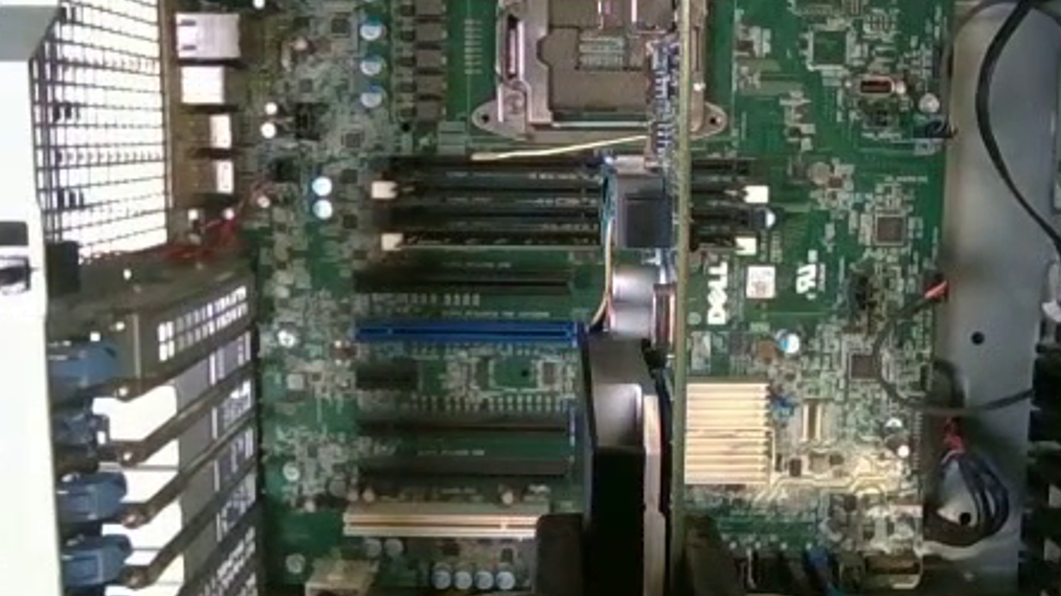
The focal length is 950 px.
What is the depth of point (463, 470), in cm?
39.7
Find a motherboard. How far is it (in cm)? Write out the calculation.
Location: (451, 208)
Opposite edges: (238, 199), (941, 212)
Size in the image = √((941 - 238)² + (212 - 199)²) = 703 px
True size ≈ 28.7 cm
Distance = focal length × true size / size in the image = 950 × 28.7 / 703 = 38.8 cm
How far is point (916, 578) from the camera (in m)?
0.408
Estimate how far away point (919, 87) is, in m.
0.381
